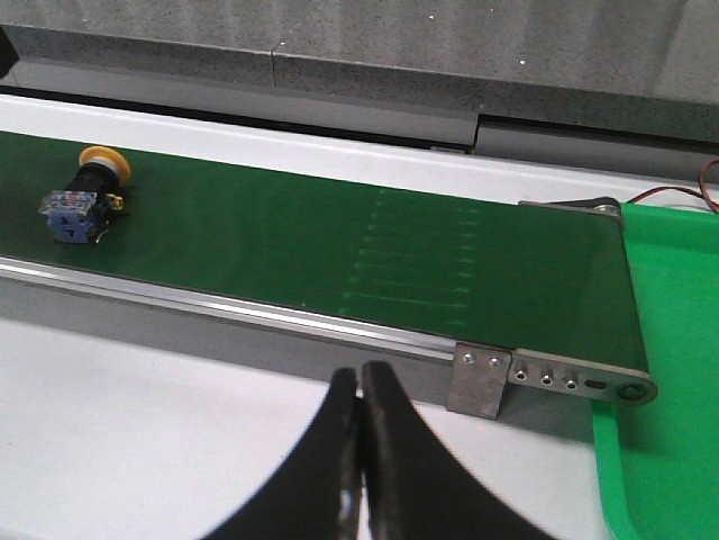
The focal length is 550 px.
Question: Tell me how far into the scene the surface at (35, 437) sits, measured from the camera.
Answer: Roughly 35.5 centimeters.

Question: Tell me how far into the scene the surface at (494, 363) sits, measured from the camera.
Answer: Roughly 33.1 centimeters.

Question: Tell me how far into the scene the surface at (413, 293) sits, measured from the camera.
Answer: Roughly 35.9 centimeters.

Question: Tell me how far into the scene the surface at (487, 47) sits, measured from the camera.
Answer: Roughly 60.4 centimeters.

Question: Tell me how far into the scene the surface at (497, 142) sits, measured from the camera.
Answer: Roughly 60.4 centimeters.

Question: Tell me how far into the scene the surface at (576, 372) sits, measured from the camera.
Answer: Roughly 31.7 centimeters.

